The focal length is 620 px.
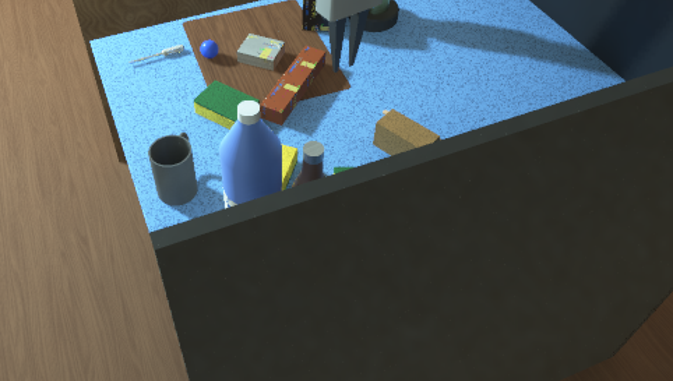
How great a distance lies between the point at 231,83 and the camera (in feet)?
4.204

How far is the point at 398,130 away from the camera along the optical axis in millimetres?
1140

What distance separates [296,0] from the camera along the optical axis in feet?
4.859

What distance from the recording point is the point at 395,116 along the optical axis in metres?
1.162

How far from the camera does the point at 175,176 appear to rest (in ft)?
3.325

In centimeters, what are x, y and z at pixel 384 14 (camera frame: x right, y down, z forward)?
(10.9, -40.0, 140.5)

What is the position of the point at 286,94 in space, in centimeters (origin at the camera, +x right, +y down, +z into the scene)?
(-9.8, -19.1, 121.7)

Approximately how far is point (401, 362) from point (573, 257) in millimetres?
318

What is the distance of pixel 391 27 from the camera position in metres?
1.424

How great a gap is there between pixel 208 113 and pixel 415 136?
39.9cm

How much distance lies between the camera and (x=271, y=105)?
1194 millimetres

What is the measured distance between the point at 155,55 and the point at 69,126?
969 millimetres

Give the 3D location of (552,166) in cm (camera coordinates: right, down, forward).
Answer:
(25.1, -2.9, 76.3)

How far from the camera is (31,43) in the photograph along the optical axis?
2371 millimetres

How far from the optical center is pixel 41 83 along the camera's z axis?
223.2cm
